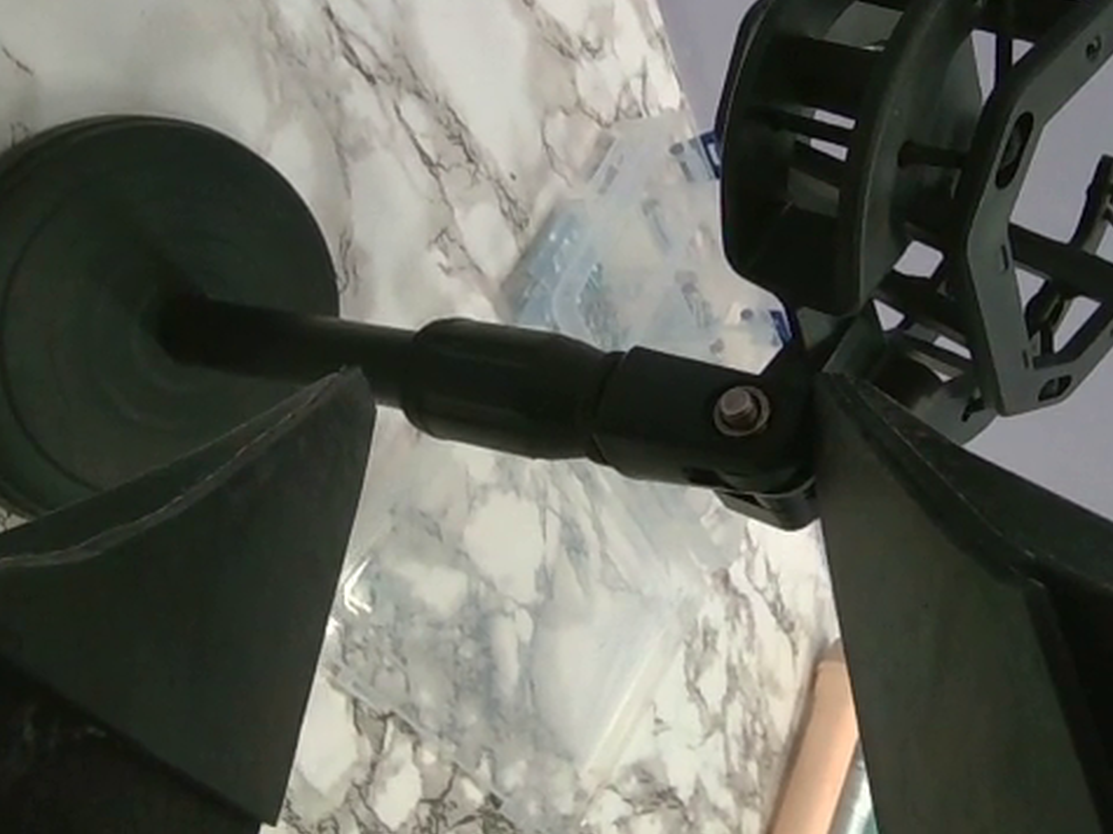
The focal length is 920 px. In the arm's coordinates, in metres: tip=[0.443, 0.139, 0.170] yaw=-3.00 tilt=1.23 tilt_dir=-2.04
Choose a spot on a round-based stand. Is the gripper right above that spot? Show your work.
Round-based stand: at (45, 390)
Spot straight below the gripper: (111, 366)
Offset right in the picture ≈ -0.015 m
Offset up in the picture ≈ -0.005 m
Picture right, in the arm's axes = (cos(yaw), sin(yaw)) = (cos(-3.00), sin(-3.00)) = (-0.990, -0.141)
Picture up, in the arm's axes = (-sin(yaw), cos(yaw)) = (0.141, -0.990)
Move = offset right × picture right + offset up × picture up = -0.015 × (-0.990, -0.141) + (-0.005) × (0.141, -0.990) = (0.014, 0.007) m
Goal = tip + move = (0.443, 0.139) + (0.014, 0.007) = (0.457, 0.146) m
Length of the move = √(0.014² + 0.007²) = 0.016 m
Lined up (within 0.02 m)? 0.016 < 0.02, so yes
